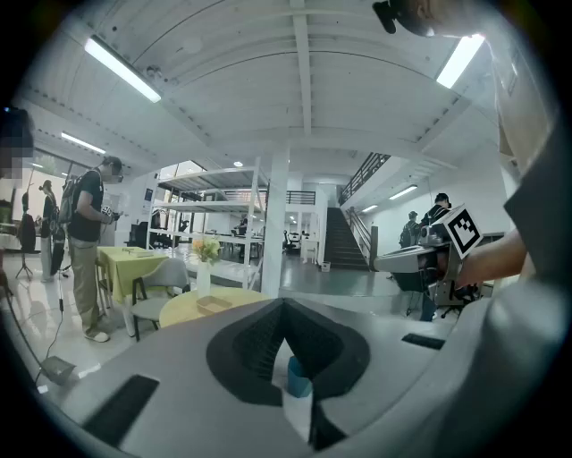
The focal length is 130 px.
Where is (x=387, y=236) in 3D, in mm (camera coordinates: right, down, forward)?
(4032, 332, 4643)

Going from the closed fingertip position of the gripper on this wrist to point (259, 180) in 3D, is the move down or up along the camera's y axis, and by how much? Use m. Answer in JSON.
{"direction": "up", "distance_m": 0.747}

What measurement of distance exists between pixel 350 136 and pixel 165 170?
7.083 metres

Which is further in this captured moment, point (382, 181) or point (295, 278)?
point (382, 181)

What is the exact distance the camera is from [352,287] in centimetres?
212.8

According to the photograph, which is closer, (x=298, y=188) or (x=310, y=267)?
(x=310, y=267)

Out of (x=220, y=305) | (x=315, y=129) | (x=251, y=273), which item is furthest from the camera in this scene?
(x=315, y=129)

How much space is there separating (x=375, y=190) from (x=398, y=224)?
5.229ft

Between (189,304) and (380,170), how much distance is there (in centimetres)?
450.4

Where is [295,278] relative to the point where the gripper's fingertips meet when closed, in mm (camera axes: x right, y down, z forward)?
(164, 934, 2426)

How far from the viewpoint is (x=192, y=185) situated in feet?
6.782

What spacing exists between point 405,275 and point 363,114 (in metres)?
2.339

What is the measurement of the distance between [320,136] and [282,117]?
0.670 metres

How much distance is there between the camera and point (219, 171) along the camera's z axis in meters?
1.549

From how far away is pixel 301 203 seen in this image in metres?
8.017

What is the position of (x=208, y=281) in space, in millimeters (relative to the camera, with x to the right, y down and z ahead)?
(-430, 293, 654)

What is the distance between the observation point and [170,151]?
93.41 inches

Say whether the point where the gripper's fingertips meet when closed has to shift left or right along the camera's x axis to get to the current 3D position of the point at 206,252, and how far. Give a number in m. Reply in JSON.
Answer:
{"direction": "left", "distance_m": 0.426}

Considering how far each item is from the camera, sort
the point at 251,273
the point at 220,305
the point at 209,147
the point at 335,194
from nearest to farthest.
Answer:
1. the point at 220,305
2. the point at 251,273
3. the point at 209,147
4. the point at 335,194

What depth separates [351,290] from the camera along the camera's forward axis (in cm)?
199.1

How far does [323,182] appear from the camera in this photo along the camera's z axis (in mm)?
7818

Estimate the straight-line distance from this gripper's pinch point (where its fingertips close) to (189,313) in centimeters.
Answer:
66.5

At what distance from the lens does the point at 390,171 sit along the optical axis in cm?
267.9

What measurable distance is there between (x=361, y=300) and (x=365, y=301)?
7.0 cm

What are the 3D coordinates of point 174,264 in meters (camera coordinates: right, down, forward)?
(-1.084, 0.350, 1.060)

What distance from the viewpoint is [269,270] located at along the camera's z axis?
6.003 ft

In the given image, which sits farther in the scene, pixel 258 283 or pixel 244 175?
pixel 258 283
